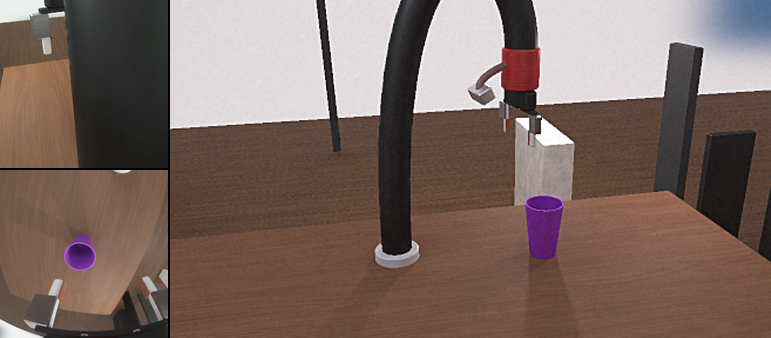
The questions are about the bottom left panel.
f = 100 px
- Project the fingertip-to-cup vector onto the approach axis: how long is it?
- approximately 204 mm
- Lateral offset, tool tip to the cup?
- left: 52 mm
